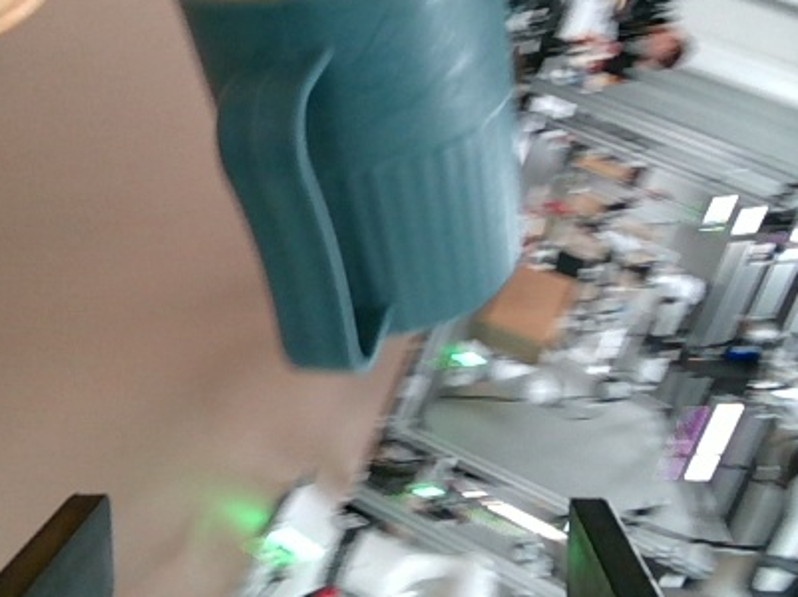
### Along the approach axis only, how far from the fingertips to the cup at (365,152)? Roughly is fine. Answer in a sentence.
That'd be 2 centimetres.

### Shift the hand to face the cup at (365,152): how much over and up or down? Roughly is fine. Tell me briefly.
0 centimetres to the right and 8 centimetres up, roughly.

